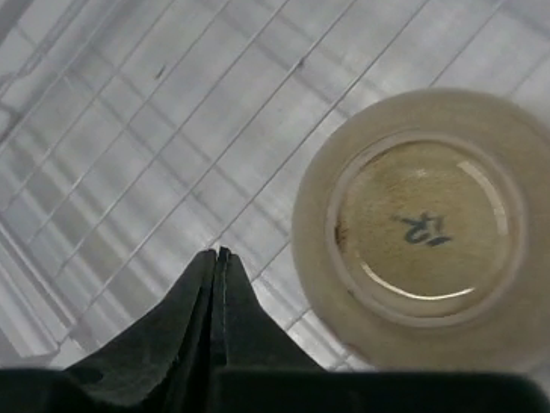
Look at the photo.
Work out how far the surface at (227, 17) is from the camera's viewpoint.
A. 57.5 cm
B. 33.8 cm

B. 33.8 cm

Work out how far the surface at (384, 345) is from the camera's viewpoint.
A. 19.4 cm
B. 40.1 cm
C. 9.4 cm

A. 19.4 cm

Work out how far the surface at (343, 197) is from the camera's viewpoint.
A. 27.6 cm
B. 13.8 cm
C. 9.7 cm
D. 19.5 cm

D. 19.5 cm

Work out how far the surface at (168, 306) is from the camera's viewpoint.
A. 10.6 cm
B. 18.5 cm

A. 10.6 cm

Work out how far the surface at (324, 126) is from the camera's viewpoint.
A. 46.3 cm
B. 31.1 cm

B. 31.1 cm

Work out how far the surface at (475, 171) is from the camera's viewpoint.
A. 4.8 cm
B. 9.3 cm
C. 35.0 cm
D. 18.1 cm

D. 18.1 cm

